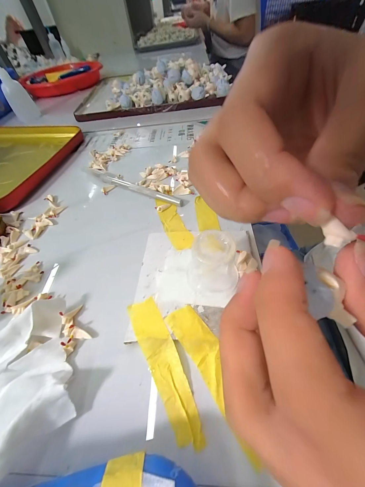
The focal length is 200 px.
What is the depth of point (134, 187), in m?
0.23
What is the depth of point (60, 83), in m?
0.54
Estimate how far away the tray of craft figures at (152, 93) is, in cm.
40.6
